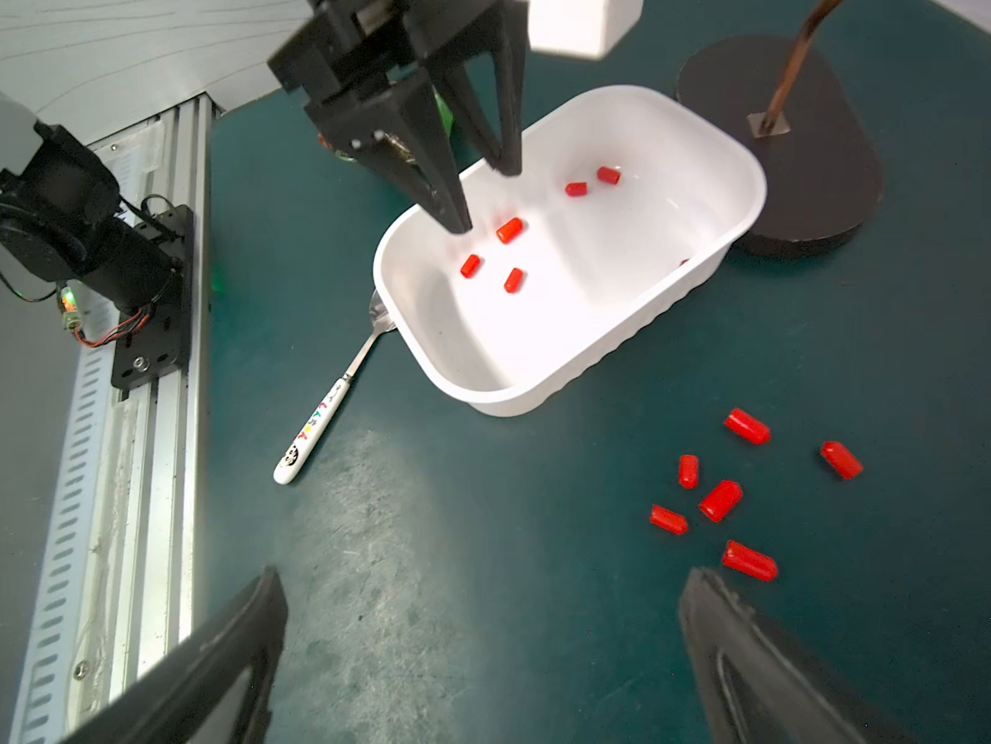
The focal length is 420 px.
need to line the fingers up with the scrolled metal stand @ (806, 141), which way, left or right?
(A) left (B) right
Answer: B
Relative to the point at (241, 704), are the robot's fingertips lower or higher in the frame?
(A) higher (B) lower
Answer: A
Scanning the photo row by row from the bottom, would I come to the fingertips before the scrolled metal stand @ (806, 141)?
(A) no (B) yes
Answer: B
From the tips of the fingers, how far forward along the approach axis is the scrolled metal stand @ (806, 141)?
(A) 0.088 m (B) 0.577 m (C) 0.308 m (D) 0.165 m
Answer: C
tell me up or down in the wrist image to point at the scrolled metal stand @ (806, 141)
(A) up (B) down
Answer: A
